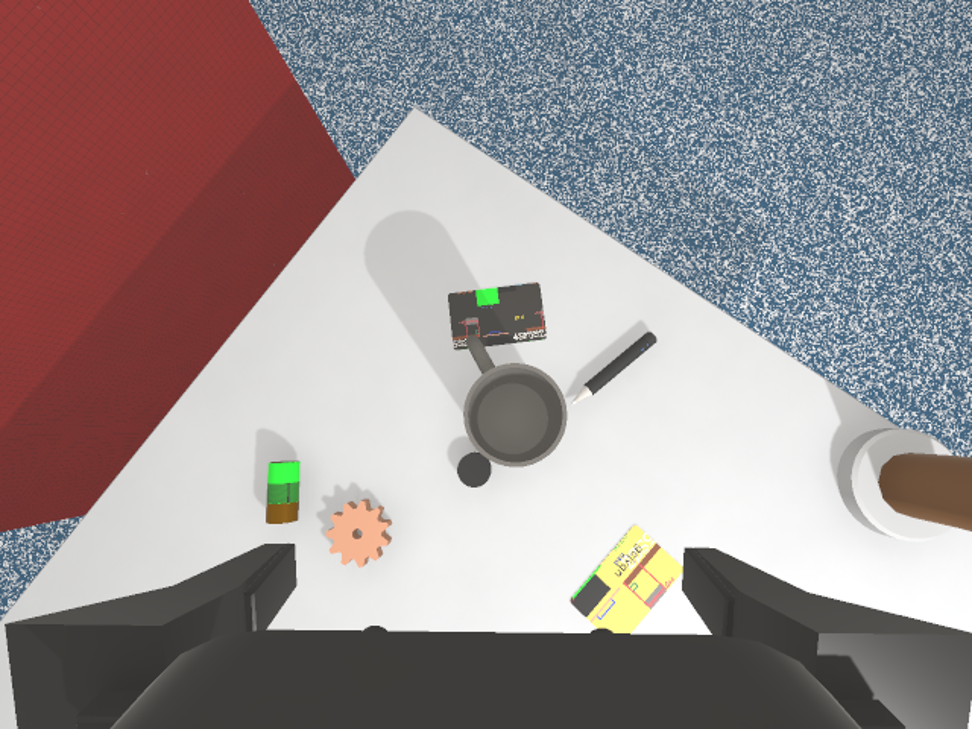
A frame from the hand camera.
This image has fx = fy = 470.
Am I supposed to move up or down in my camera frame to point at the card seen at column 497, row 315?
up

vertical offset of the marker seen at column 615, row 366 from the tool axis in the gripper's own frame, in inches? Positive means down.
-0.7

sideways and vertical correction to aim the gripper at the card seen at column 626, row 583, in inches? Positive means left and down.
-4.5, 6.4

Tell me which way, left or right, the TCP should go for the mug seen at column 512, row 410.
right

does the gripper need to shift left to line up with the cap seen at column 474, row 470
yes

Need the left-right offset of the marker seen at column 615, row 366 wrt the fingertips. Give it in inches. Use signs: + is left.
-4.3

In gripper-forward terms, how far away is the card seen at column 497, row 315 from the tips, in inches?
12.6

